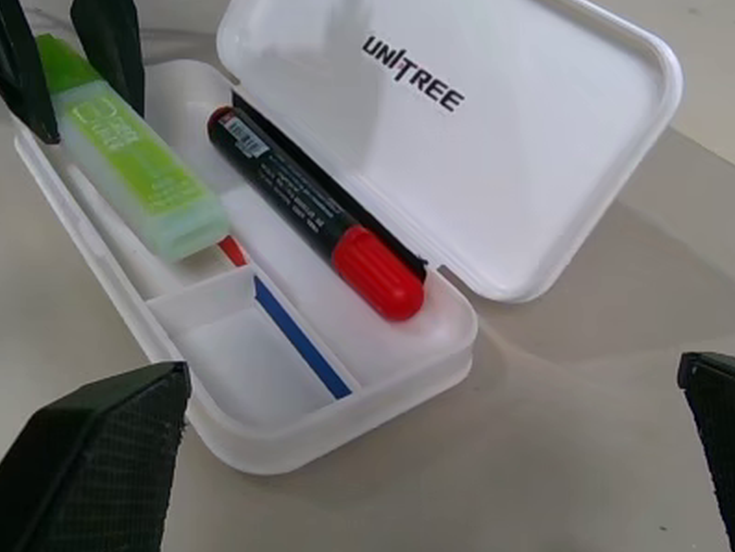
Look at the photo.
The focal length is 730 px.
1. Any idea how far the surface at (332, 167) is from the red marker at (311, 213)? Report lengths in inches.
1.2
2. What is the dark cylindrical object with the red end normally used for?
Writing or drawing.
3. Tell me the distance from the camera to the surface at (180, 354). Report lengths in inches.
8.2
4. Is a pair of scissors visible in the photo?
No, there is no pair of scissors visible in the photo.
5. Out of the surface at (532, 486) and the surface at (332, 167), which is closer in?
surface at (532, 486)
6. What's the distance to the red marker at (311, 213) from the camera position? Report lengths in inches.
9.9
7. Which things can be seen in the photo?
The photo shows an open white case, a marker with a red cap, a translucent green item with a label, and dark gripper parts.
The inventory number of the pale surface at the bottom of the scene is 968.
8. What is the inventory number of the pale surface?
It is 968.
